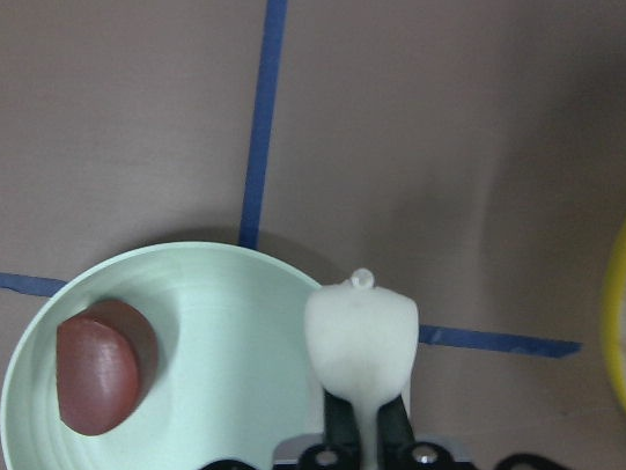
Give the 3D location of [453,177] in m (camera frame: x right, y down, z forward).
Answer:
(0.072, -0.030, 0.276)

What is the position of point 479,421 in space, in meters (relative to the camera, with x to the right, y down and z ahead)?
(0.092, 0.103, 0.299)

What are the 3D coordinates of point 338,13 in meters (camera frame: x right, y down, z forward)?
(0.013, -0.110, 0.264)

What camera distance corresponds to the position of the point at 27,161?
11.01 inches

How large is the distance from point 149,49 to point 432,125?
14.8 centimetres

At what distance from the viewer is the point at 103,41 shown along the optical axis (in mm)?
269

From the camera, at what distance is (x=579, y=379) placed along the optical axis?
0.294m

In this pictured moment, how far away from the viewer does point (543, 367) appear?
0.293 m

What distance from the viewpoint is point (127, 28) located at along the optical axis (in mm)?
268

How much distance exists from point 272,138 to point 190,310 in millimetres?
101

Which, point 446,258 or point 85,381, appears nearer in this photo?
point 85,381

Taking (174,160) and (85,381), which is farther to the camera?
(174,160)

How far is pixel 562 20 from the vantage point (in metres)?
0.262

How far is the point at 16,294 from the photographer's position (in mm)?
292

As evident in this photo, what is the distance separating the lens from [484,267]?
0.284m

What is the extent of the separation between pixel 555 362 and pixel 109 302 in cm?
23.9

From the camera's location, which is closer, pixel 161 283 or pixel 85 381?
pixel 85 381

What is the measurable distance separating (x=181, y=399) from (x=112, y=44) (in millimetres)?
190

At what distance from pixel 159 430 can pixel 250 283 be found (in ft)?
0.326

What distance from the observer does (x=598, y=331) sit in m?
0.289

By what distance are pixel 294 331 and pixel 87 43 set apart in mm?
181
